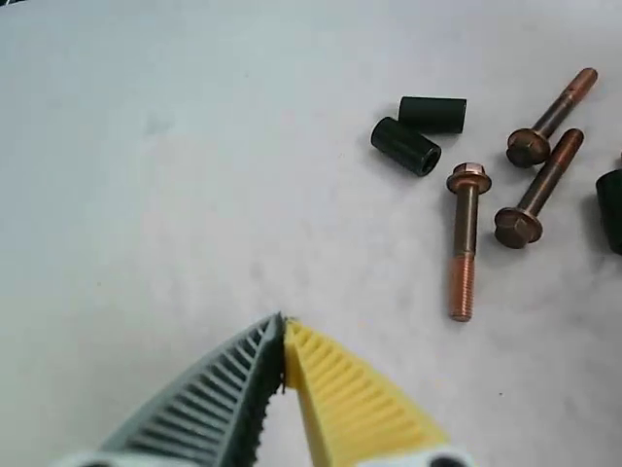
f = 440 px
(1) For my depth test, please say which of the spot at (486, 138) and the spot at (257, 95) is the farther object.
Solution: The spot at (257, 95) sits farther back.
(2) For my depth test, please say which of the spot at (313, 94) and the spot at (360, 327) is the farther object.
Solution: The spot at (313, 94) sits farther back.
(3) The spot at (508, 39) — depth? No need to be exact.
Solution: Approximately 245 millimetres.
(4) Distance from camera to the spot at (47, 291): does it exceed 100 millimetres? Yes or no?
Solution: Yes.
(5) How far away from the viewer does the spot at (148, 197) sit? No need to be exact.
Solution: Looks like 254 millimetres.
